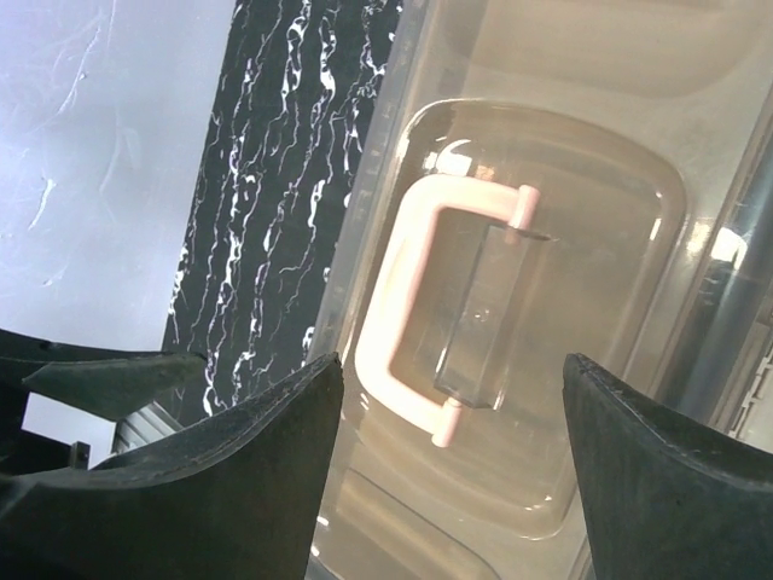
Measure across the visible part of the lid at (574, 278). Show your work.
Physical span ≈ 18.3 cm
Opposite edges: (347, 213), (748, 328)
Span in pixels = √((748 - 347)² + (328 - 213)²) = 417 px
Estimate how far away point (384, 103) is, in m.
0.25
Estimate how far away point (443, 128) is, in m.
0.23
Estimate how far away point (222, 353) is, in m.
0.64
